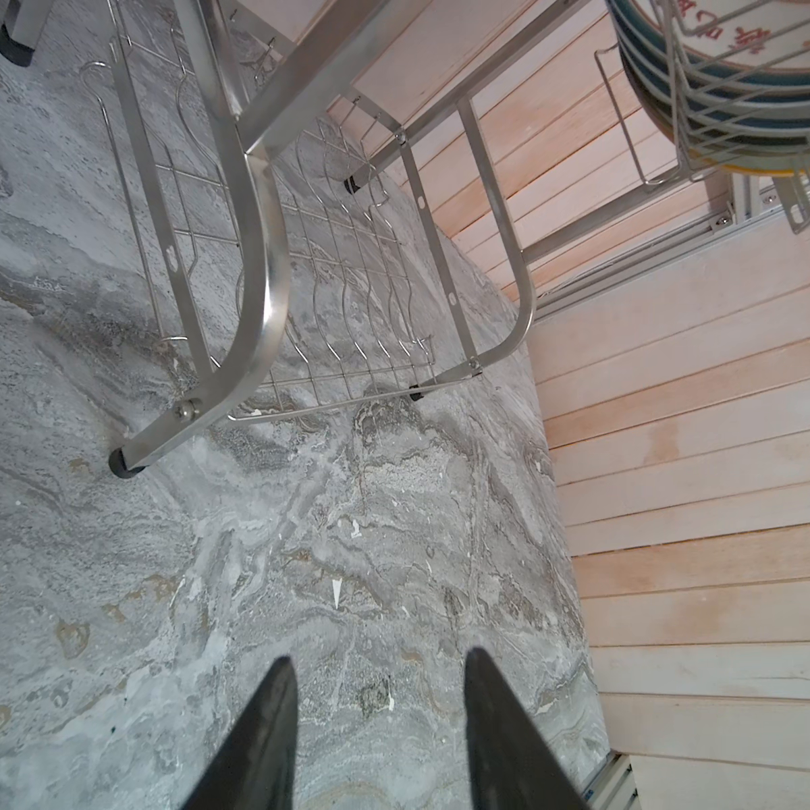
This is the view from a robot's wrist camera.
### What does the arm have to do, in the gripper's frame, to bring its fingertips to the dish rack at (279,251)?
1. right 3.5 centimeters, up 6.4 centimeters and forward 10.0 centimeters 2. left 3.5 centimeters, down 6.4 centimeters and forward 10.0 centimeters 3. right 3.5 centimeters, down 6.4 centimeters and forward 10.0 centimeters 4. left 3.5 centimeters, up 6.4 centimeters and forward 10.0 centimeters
4.

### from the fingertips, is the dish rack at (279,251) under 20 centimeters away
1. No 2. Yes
2.

